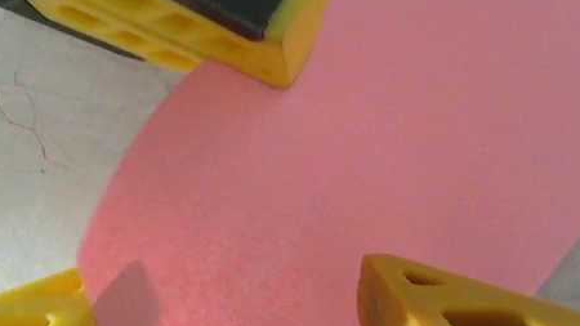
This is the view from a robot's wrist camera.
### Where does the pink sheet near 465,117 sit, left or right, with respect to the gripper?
Right.

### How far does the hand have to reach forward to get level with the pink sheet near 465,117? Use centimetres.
6.5 centimetres.

